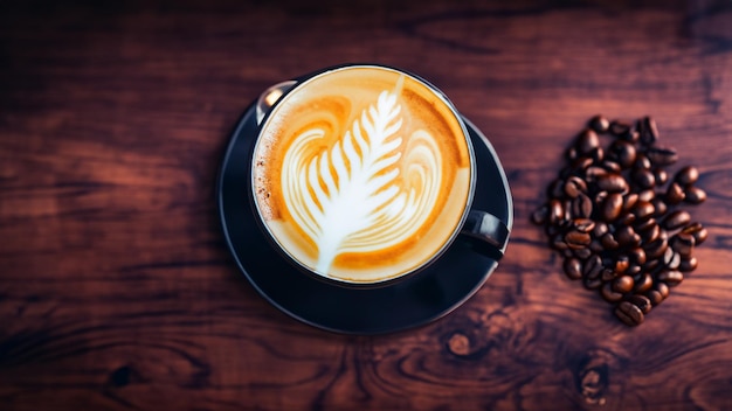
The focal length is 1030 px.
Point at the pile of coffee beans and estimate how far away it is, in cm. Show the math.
Pixel: (623, 216)
Edges: (605, 118), (642, 321)
Size in pixels = sqrt((642 - 605)^2 + (321 - 118)^2) = 206 px
Actual size ≈ 10.4 cm
Distance from the camera = focal length * actual size / size in pixels = 1030 * 10.4 / 206 = 52.0 cm
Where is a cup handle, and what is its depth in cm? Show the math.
Pixel: (487, 232)
Edges: (469, 213), (503, 251)
Size in pixels = sqrt((503 - 469)^2 + (251 - 213)^2) = 51 px
Actual size ≈ 2.3 cm
Distance from the camera = focal length * actual size / size in pixels = 1030 * 2.3 / 51 = 46.5 cm
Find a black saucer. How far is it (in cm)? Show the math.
Pixel: (343, 300)
Edges: (226, 239), (492, 270)
Size in pixels = sqrt((492 - 226)^2 + (270 - 239)^2) = 268 px
Actual size ≈ 12.8 cm
Distance from the camera = focal length * actual size / size in pixels = 1030 * 12.8 / 268 = 49.2 cm
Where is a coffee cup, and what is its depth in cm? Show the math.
Pixel: (365, 174)
Edges: (257, 125), (505, 242)
Size in pixels = sqrt((505 - 257)^2 + (242 - 125)^2) = 274 px
Actual size ≈ 12.1 cm
Distance from the camera = focal length * actual size / size in pixels = 1030 * 12.1 / 274 = 45.5 cm
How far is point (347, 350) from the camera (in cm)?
51.3
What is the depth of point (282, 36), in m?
0.529
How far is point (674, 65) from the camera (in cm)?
53.6
